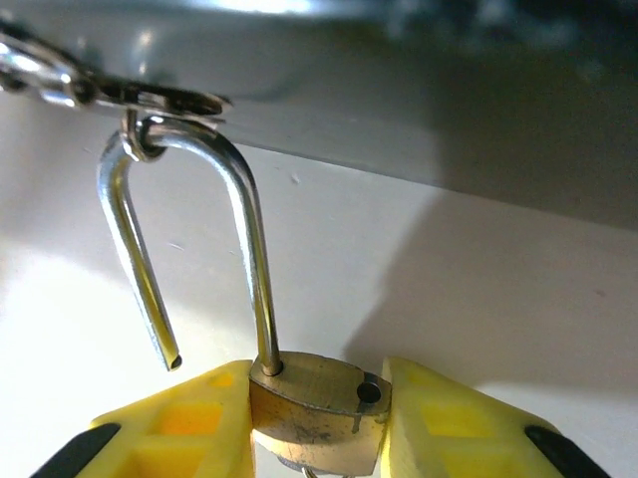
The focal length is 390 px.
Tell me how far into the scene the surface at (308, 210) sits, measured from the camera. Give it in cm. Round it. Format: JSON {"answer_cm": 11}
Roughly how far is the padlock at (314, 408) from the surface at (349, 440) in the actual scene, in cm? Round it. Format: JSON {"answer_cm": 1}
depth from camera for the padlock at (314, 408)
Give it in cm. Round it. Format: JSON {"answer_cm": 7}
If I'm looking through this camera, how far away is the surface at (185, 415), in cm? Round it. Format: JSON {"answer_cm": 7}
what depth is the surface at (349, 440) at
Give it in cm. Round it. Format: JSON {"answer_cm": 8}
What's the depth of the surface at (179, 174) in this frame, in cm? Round it. Format: JSON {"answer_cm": 12}
how much deeper in the frame is the surface at (67, 190) than the surface at (185, 406)
Give it in cm. Round it. Format: JSON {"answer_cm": 7}
Under 8 centimeters from the camera, the surface at (223, 255)? Format: JSON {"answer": false}
